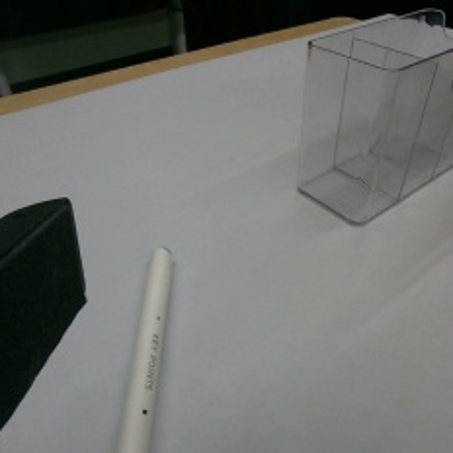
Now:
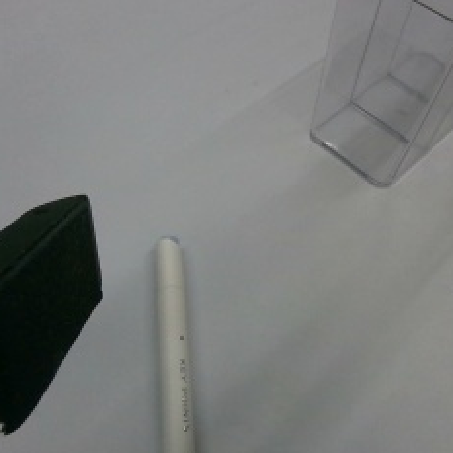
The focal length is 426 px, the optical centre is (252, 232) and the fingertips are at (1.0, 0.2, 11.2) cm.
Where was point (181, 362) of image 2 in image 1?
[154, 336]
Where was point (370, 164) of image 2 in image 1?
[348, 210]
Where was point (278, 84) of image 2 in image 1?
[276, 160]
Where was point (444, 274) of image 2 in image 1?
[413, 292]
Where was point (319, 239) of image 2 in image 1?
[297, 262]
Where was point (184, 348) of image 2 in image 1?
[160, 327]
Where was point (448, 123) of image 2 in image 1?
[418, 182]
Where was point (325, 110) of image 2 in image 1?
[309, 172]
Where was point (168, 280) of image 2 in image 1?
[156, 276]
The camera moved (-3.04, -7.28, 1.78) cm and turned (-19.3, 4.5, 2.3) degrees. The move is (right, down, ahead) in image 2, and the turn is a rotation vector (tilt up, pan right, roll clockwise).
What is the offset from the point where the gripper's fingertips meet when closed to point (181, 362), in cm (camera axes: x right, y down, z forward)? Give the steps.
In image 1: (154, 336)
Lens distortion: small
Without the rotation = (154, 336) rotated by (19.3, -4.5, -2.3) degrees = (122, 195)
Shift in y = 195 - 362 = -167 px
Pixels from centre = 195 - 232 = -37 px
Depth = (focal length · move down - pixels from centre · move ahead) / shift = (426 · (-7.28) - (-37) · 1.78) / (-167) = (-3101.28 - (-65.86)) / (-167) = -3035.42 / (-167) = 18.2 cm
Right of the camera = (x - centre x) · depth / focal length = (181 - 252) · 18.2 / 426 = -3.0 cm
Down from the camera = (y - centre y) · depth / focal length = (362 - 232) · 18.2 / 426 = 5.6 cm
Offset = (right, down, depth) - fingertips = (-3.0, 5.6, 18.2) - (1.0, 0.2, 11.2) = (-4.0, 5.4, 7.0) cm
Between the fingers? no
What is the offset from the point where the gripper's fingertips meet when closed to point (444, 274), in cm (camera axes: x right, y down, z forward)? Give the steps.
In image 1: (413, 292)
Lens distortion: small
Without the rotation = (413, 292) rotated by (19.3, -4.5, -2.3) degrees = (377, 141)
Shift in y = 141 - 274 = -133 px
Pixels from centre = 141 - 232 = -91 px
Depth = (focal length · move down - pixels from centre · move ahead) / shift = (426 · (-7.28) - (-91) · 1.78) / (-133) = (-3101.28 - (-161.98)) / (-133) = -2939.3 / (-133) = 22.1 cm
Right of the camera = (x - centre x) · depth / focal length = (444 - 252) · 22.1 / 426 = 10.0 cm
Down from the camera = (y - centre y) · depth / focal length = (274 - 232) · 22.1 / 426 = 2.2 cm
Offset = (right, down, depth) - fingertips = (10.0, 2.2, 22.1) - (1.0, 0.2, 11.2) = (9.0, 2.0, 10.9) cm
Between the fingers? no
